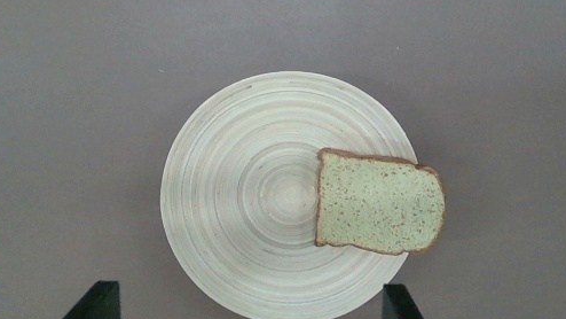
What distance is the bread @ 380,202 from the robot's fingertips in inches? Tell me briefly. Answer: Around 14.1 inches, I'd say.
In which lateral direction, left or right, does the plate @ 240,176 sit relative to the gripper? Tell me briefly. Answer: The plate @ 240,176? left.
Project the fingertip-to-plate @ 240,176 vector onto the approach axis: how long is it in inches? Tell me briefly. Answer: Estimated 14.4 inches.
